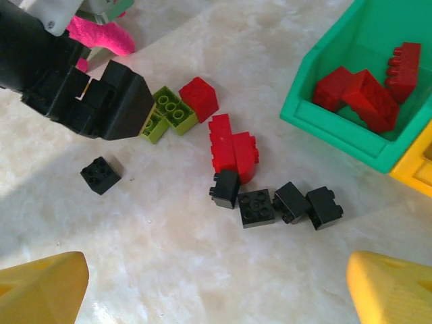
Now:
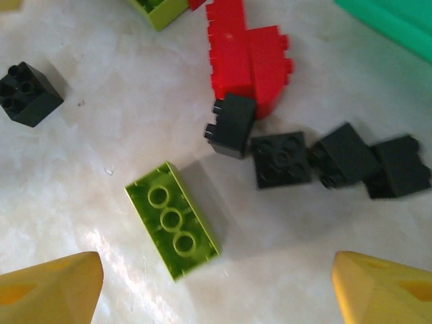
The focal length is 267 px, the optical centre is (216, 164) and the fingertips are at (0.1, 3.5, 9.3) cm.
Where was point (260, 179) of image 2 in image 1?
[243, 218]
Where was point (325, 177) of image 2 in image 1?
[284, 216]
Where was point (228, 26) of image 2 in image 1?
[221, 133]
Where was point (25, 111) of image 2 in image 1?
[100, 185]
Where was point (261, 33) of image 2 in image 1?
[240, 136]
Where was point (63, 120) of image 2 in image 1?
[120, 190]
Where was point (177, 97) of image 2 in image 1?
[192, 173]
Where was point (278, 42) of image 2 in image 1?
[249, 140]
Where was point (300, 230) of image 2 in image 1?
[272, 253]
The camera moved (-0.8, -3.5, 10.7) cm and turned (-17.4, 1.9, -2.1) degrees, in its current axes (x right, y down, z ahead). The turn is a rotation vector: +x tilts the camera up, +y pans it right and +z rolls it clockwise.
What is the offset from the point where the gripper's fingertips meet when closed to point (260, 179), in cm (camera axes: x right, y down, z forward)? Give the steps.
In image 1: (243, 218)
Lens distortion: small
With the camera's turn undone = (243, 218) rotated by (17.4, -1.9, 2.1) degrees = (233, 137)
Shift in y = 137 - 179 = -42 px
Pixels from centre = 137 - 164 = -27 px
Depth = (focal length * move down - pixels from centre * move ahead) / shift = (267 * (-3.5) - (-27) * 10.7) / (-42) = (-934.5 - (-288.9)) / (-42) = -645.6 / (-42) = 15.4 cm
Right of the camera = (x - centre x) * depth / focal length = (260 - 216) * 15.4 / 267 = 2.5 cm
Down from the camera = (y - centre y) * depth / focal length = (179 - 164) * 15.4 / 267 = 0.9 cm
Offset = (right, down, depth) - fingertips = (2.5, 0.9, 15.4) - (0.1, 3.5, 9.3) = (2.4, -2.6, 6.1) cm
Between the fingers? no
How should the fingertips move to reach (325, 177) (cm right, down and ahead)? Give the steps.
In image 1: (284, 216)
Lens distortion: small
With the camera's turn undone = (284, 216) rotated by (17.4, -1.9, 2.1) degrees = (273, 136)
Shift in x = 273 - 325 = -52 px
Pixels from centre = 273 - 216 = 57 px
Depth = (focal length * move right - pixels from centre * move ahead) / shift = (267 * (-0.8) - 57 * 10.7) / (-52) = (-213.6 - 609.9) / (-52) = -823.5 / (-52) = 15.8 cm
Right of the camera = (x - centre x) * depth / focal length = (325 - 216) * 15.8 / 267 = 6.5 cm
Down from the camera = (y - centre y) * depth / focal length = (177 - 164) * 15.8 / 267 = 0.8 cm
Offset = (right, down, depth) - fingertips = (6.5, 0.8, 15.8) - (0.1, 3.5, 9.3) = (6.4, -2.7, 6.5) cm
Between the fingers? no
